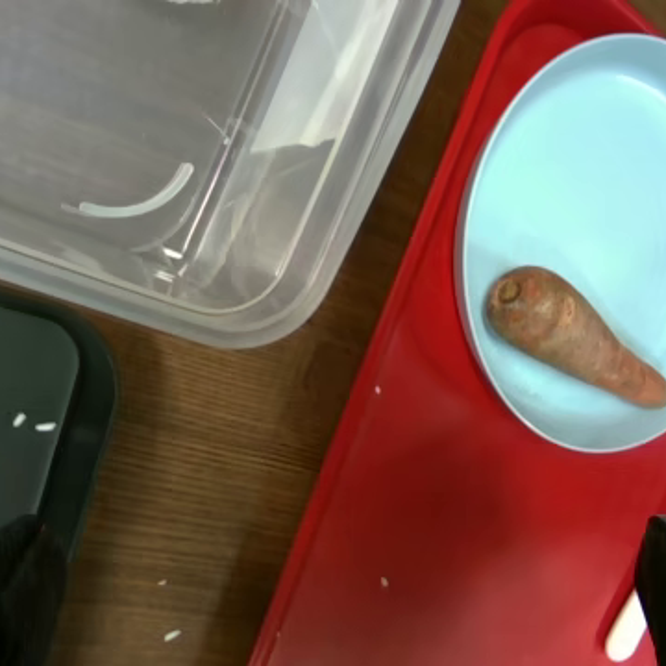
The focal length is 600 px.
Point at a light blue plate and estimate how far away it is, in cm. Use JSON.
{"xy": [615, 200], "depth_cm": 28.5}
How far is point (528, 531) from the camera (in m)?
0.295
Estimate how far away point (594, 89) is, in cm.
27.0
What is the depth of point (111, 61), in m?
0.189
